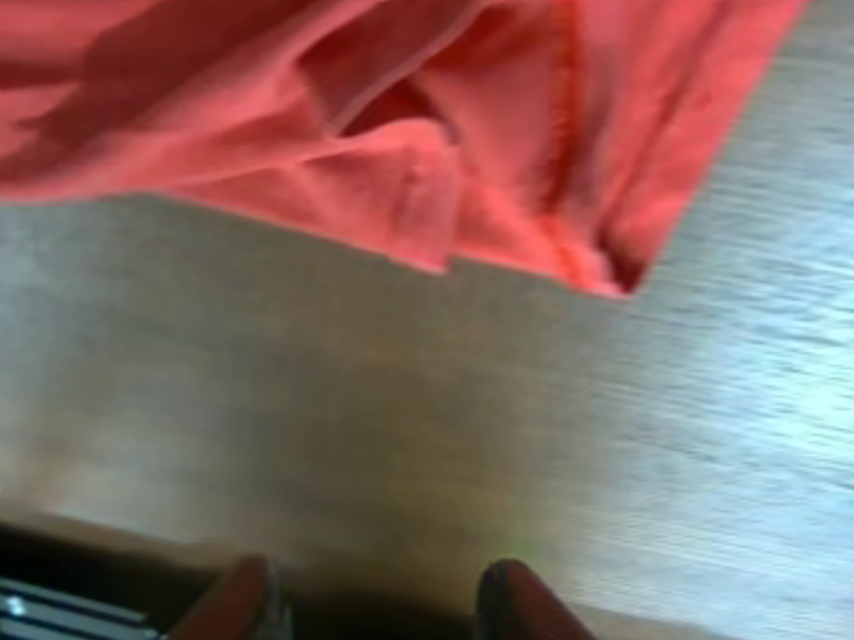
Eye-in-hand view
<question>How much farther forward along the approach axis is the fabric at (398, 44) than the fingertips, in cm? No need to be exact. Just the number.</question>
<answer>10</answer>
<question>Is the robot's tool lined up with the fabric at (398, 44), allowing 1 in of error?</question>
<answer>no</answer>
